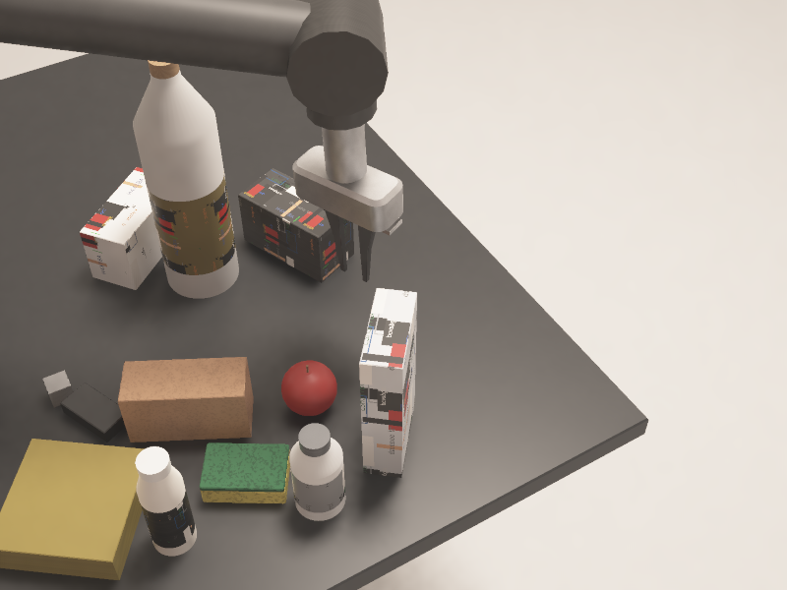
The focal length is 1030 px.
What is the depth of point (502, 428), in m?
1.11
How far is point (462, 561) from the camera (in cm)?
181.3
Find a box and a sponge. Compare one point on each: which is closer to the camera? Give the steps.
Box: pixel (290, 226), depth ≈ 123.0 cm
Sponge: pixel (245, 473), depth ≈ 104.1 cm
Compare the depths: 104.1 < 123.0
Answer: sponge
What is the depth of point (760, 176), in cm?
253.4
